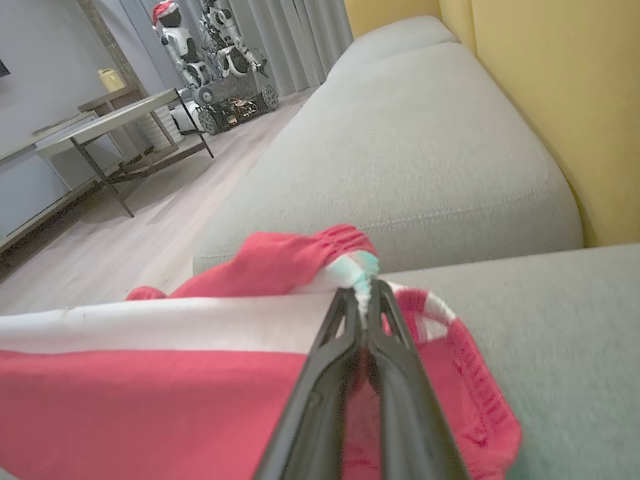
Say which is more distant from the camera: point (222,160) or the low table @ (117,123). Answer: point (222,160)
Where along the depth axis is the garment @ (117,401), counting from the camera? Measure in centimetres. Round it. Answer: around 14 centimetres
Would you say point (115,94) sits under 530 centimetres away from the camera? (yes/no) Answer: yes
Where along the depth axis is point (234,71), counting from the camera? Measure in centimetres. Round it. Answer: around 312 centimetres
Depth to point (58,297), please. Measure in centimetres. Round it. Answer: around 149 centimetres
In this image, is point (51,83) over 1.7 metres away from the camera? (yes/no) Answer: yes
